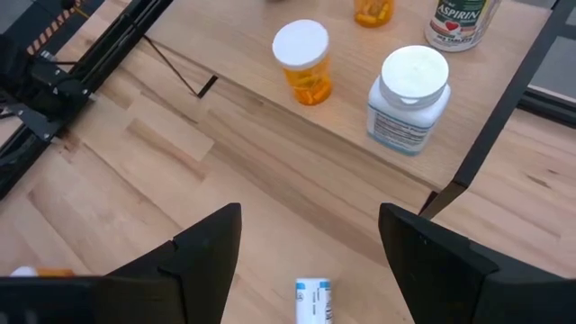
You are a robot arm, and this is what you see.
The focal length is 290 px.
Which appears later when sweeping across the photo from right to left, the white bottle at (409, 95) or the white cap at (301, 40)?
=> The white cap
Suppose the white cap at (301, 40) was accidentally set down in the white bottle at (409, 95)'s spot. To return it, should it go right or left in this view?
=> Left
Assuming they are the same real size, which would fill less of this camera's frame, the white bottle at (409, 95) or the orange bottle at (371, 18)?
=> The orange bottle
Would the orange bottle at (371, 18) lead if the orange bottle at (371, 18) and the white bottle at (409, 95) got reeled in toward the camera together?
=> No
